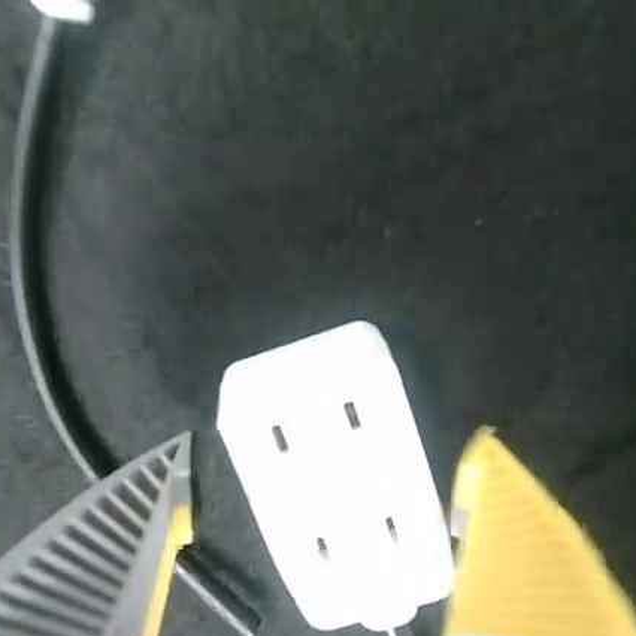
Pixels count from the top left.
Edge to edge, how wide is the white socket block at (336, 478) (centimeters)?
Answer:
3.1 centimeters
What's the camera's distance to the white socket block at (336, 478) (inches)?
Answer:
4.6 inches
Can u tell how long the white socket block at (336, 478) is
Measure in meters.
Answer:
0.055 meters
